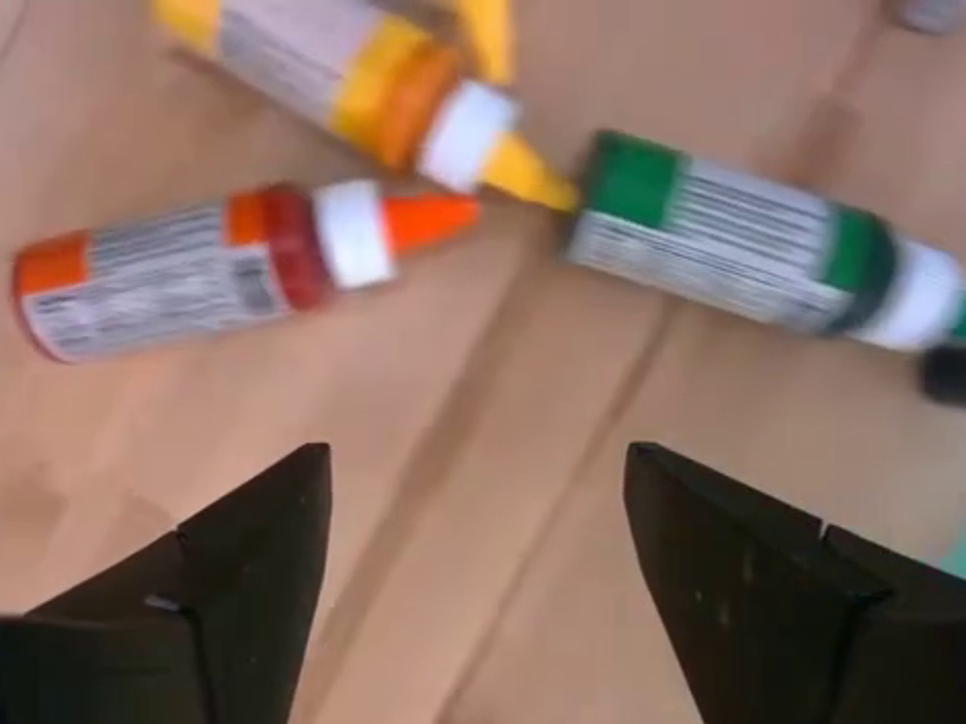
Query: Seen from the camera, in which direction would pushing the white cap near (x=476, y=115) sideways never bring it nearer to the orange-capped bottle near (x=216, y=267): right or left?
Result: Right.
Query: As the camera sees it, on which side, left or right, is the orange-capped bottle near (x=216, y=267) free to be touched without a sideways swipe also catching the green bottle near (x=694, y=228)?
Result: Left.
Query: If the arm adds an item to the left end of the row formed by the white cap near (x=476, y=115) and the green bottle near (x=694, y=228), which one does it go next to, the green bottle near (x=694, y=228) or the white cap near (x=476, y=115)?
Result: The white cap.
